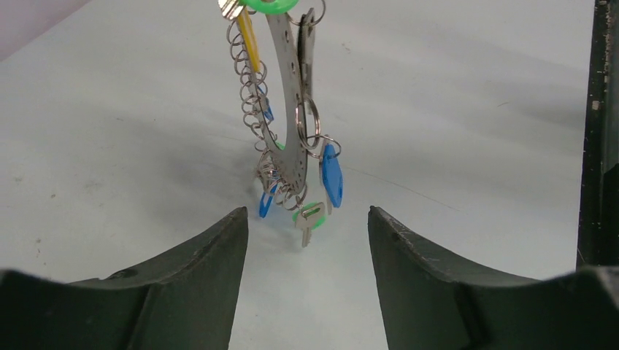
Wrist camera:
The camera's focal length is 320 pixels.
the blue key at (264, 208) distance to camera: 11.3 inches
